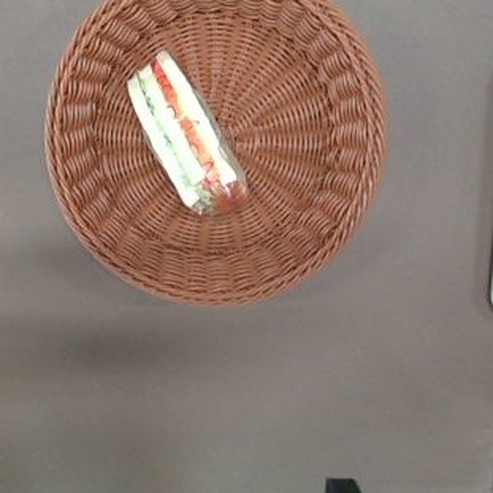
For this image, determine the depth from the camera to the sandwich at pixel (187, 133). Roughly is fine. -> About 48 centimetres.
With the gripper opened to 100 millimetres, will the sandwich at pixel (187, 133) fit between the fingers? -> Yes.
